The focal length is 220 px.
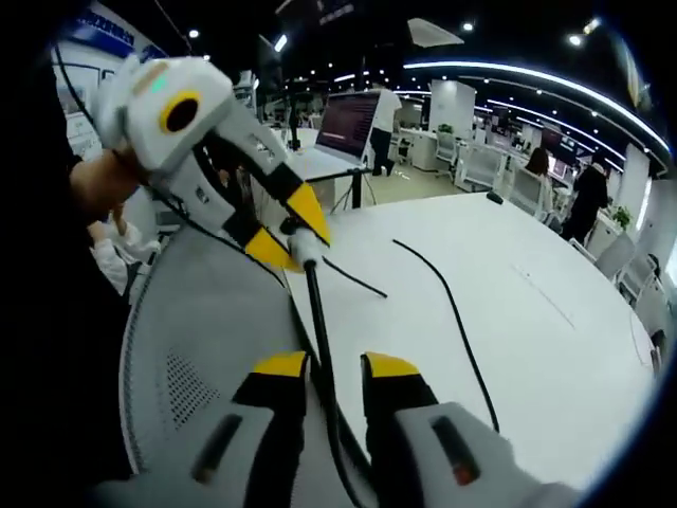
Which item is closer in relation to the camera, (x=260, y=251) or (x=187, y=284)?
(x=260, y=251)

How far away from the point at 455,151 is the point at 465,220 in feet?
12.13

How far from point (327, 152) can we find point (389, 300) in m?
0.61

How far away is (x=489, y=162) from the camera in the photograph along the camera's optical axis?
2.48 m

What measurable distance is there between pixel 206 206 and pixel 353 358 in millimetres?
291

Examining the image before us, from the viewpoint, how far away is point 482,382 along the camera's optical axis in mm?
259

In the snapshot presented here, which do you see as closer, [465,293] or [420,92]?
[465,293]

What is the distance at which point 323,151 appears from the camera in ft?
2.64

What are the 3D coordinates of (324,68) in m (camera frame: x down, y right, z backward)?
(-4.993, -0.378, -4.374)

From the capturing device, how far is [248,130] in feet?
0.41

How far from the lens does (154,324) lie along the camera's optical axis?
117 millimetres

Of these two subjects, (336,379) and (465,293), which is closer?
(336,379)

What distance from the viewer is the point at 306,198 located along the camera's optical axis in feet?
0.51

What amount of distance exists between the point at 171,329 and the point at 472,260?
619 millimetres

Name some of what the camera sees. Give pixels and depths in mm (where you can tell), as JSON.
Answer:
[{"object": "gland", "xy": [300, 249], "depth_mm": 147}, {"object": "cable", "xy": [319, 340]}]

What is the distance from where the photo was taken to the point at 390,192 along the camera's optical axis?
123.69 inches

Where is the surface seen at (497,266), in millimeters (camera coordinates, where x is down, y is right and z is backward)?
(27, 432, -494)

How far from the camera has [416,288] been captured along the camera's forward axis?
1.444ft
